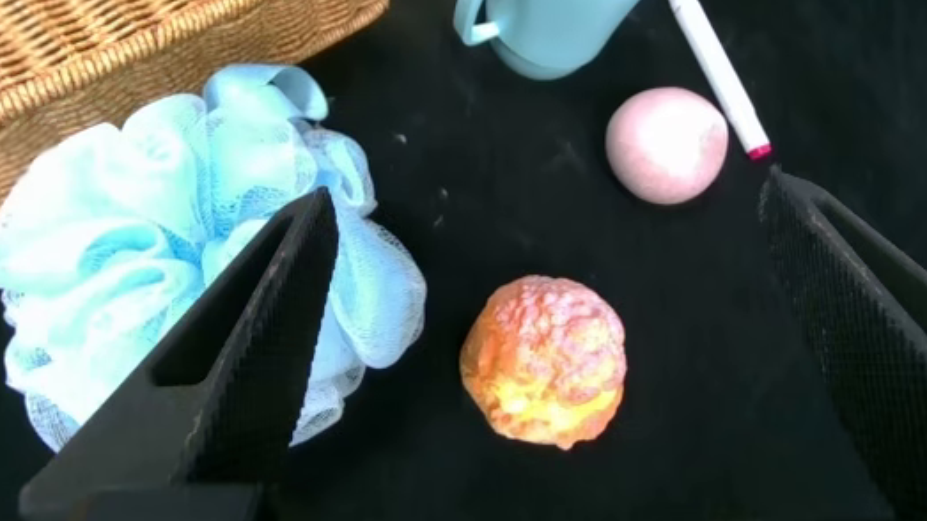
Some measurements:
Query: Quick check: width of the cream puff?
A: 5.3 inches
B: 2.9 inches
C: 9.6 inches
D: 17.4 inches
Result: B
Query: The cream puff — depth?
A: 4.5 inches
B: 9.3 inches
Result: B
